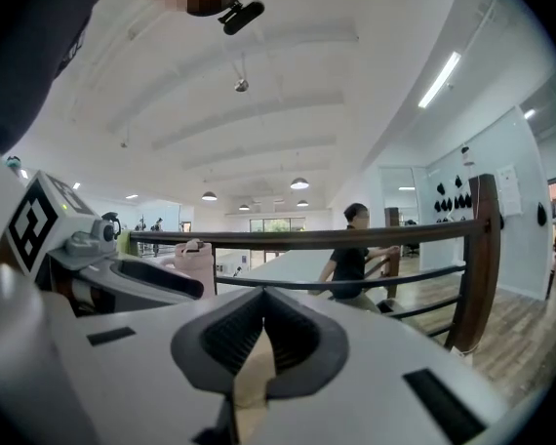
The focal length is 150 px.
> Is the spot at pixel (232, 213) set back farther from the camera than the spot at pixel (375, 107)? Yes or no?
Yes
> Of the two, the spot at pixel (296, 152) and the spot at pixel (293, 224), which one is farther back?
The spot at pixel (293, 224)
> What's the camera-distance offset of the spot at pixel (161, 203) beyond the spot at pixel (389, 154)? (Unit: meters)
About 2.84 metres
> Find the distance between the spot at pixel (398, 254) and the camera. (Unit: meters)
About 1.75 metres
